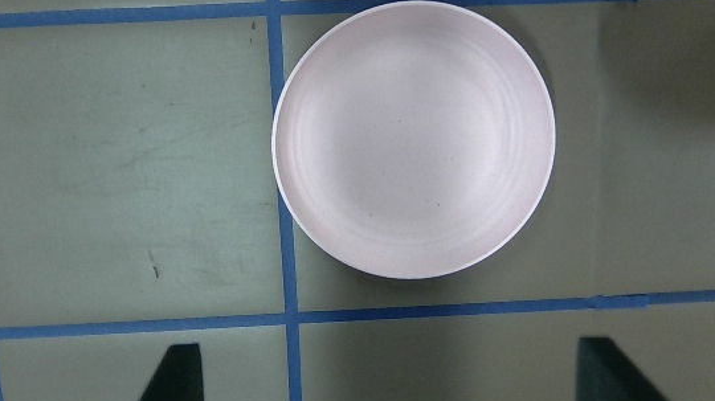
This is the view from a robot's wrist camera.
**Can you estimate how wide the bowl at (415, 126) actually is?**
I'd say 19.9 centimeters.

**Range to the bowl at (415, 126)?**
45.2 centimeters or so.

